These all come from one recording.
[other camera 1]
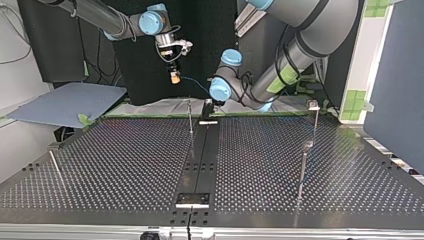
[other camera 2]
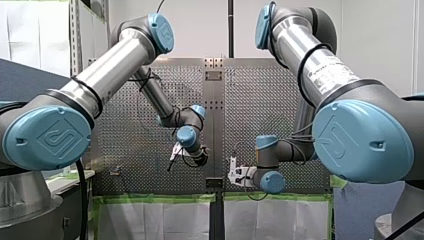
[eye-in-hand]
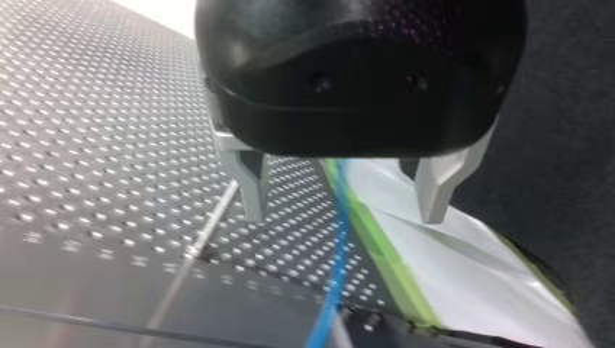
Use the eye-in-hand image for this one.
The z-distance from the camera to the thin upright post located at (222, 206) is 12.0 inches.
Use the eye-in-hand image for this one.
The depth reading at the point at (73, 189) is 12.0 inches.
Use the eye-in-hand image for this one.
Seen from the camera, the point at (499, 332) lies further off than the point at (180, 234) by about 5.9 inches.
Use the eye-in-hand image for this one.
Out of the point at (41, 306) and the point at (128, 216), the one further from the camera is the point at (128, 216).
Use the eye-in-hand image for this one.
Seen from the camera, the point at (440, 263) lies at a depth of 21.8 inches.
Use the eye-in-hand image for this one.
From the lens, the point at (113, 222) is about 11.7 inches away.
